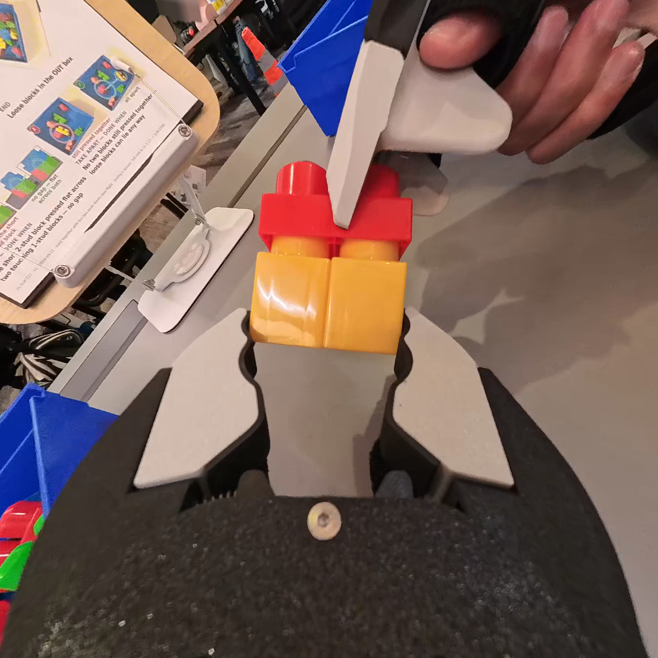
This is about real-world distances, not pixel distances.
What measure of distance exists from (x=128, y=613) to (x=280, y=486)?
0.585 feet

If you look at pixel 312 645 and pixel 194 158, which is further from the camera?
pixel 194 158

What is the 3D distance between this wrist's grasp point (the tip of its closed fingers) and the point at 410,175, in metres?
0.086

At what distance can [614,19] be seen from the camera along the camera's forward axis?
10.2cm

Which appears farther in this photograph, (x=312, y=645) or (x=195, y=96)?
(x=195, y=96)

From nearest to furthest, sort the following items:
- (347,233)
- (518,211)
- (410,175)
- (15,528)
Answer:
(347,233) → (410,175) → (518,211) → (15,528)

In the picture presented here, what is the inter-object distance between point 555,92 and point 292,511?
0.586 ft

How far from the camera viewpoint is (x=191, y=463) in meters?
0.062

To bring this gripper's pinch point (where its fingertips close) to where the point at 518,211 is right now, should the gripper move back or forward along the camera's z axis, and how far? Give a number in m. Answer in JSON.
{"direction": "forward", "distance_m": 0.064}

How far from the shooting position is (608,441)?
5.11 inches

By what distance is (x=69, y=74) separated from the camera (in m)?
0.274

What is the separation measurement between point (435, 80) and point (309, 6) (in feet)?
10.823

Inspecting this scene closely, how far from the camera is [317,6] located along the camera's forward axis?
2.282m

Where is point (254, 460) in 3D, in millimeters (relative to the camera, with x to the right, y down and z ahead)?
(-20, 35, 73)

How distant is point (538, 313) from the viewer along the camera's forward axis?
169mm

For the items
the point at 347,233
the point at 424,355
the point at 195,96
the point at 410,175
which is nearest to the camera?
the point at 424,355

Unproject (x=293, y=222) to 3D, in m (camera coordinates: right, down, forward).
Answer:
(-0.015, -0.045, 0.117)

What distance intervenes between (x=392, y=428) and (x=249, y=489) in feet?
0.118

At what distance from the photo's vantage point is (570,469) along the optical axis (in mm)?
61

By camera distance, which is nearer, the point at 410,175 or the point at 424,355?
the point at 424,355

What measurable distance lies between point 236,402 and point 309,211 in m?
0.083

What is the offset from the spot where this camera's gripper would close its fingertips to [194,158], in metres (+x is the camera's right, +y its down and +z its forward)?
(-0.156, -0.190, 0.180)

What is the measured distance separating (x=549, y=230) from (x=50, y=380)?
231.3 cm

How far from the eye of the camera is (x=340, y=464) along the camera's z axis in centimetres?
18.7

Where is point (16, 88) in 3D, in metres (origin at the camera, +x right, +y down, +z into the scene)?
(-0.295, -0.227, 0.260)

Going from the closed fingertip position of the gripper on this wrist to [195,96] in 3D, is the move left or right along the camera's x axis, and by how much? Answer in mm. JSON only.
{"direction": "left", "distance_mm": 152}

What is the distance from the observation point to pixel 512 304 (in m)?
0.179
